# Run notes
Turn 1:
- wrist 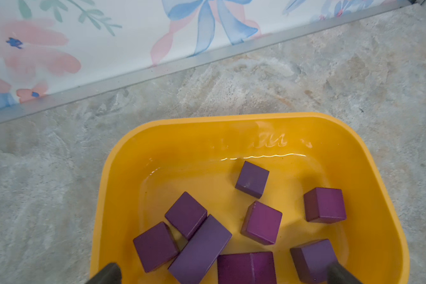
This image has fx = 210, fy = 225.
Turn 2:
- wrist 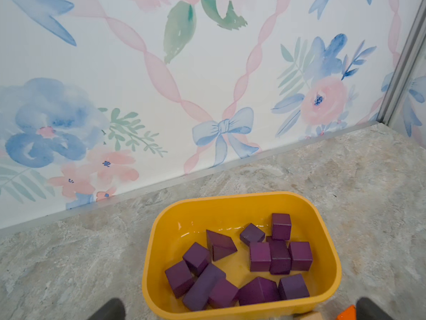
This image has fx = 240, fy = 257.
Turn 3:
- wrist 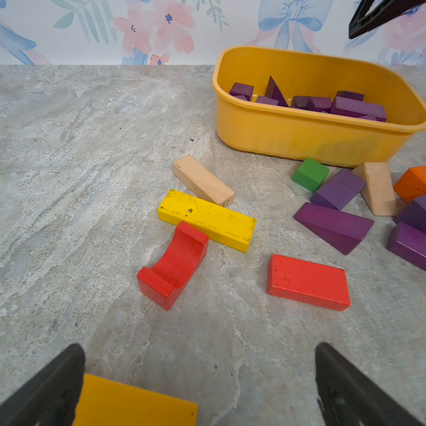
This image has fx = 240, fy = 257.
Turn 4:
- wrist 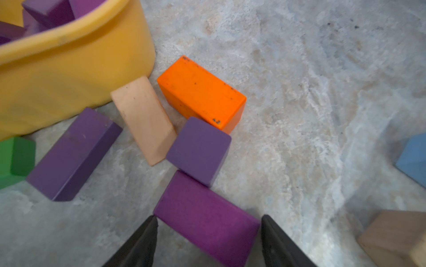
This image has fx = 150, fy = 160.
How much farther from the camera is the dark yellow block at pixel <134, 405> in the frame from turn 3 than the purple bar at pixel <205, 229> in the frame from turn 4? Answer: 0.055 m
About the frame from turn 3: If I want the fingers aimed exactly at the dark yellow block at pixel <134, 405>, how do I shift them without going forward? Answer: 0.039 m left, then 0.068 m down
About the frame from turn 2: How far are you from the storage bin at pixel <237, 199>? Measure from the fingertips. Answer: About 0.285 m
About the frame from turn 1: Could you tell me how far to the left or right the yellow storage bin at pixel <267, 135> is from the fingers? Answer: 0.046 m right
